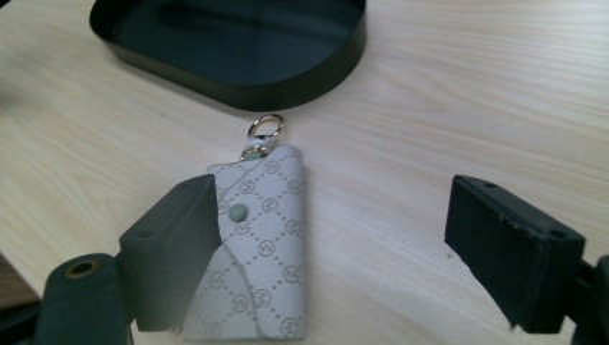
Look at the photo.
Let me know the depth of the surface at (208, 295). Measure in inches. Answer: 6.3 in
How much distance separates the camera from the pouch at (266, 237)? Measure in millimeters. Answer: 163 mm
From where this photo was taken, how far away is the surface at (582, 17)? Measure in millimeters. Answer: 222 mm
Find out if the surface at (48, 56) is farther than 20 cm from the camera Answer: yep
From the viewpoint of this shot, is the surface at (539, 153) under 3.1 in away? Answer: nope
